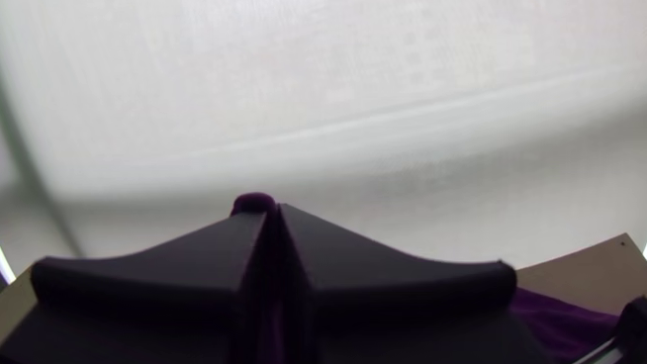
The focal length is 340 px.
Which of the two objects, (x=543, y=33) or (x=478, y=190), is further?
(x=478, y=190)

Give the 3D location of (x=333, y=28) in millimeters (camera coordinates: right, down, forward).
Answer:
(15, -177, 366)

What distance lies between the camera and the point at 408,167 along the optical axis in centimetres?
44.4

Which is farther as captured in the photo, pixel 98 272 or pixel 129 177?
pixel 129 177

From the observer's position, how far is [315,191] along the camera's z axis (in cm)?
47.5

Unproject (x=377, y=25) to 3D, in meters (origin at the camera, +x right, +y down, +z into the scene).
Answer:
(0.067, -0.177, 0.359)

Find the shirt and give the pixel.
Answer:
(254, 202)

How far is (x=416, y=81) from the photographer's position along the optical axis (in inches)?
15.25

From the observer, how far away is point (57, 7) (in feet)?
1.202

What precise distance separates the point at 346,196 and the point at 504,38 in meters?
0.296

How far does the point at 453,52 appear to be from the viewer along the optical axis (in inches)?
14.38

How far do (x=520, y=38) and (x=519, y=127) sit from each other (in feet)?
0.383

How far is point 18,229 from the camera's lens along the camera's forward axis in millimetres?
655

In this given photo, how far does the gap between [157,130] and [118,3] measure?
200mm

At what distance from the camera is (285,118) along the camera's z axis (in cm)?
42.8

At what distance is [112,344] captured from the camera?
34mm

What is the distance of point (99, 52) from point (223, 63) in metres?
0.213

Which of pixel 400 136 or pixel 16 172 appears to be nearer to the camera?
pixel 400 136
